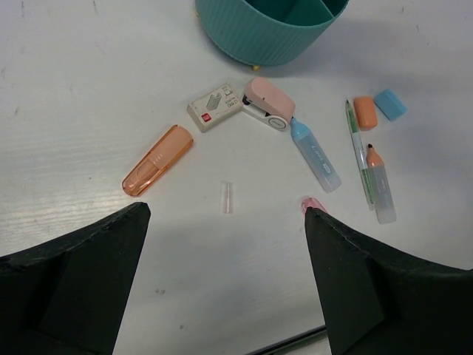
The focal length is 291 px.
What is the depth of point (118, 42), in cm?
29.8
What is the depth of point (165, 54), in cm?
31.2
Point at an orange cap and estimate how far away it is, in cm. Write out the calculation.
Location: (156, 160)
Endpoints: (125, 193), (187, 131)
Size in pixels = sqrt((187 - 125)^2 + (193 - 131)^2) = 88 px
True size: about 8.5 cm
Distance from the camera = focal length * true size / size in pixels = 291 * 8.5 / 88 = 28.1 cm
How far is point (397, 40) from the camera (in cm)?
42.9
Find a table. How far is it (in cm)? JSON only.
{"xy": [74, 89], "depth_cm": 27.8}
